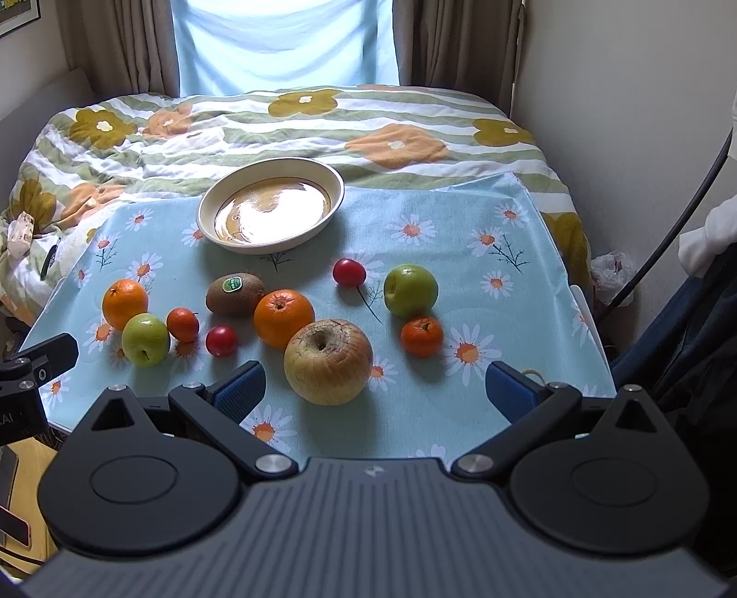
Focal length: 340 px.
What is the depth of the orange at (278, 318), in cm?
32.3
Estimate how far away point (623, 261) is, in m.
0.742
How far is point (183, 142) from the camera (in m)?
1.011
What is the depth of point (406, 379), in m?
0.306
